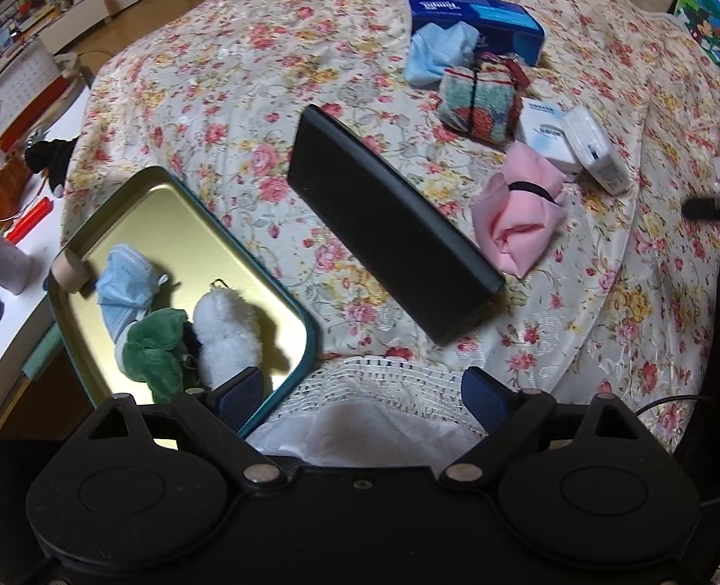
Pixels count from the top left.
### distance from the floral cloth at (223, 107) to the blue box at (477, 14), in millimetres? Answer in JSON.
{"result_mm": 277}

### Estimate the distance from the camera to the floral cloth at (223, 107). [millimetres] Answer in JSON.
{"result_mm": 282}

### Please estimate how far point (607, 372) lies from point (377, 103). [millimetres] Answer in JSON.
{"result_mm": 285}

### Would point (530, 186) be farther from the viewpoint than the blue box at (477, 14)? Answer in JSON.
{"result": false}

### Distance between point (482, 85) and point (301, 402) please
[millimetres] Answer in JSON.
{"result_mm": 267}

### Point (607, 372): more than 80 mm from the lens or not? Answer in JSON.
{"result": true}

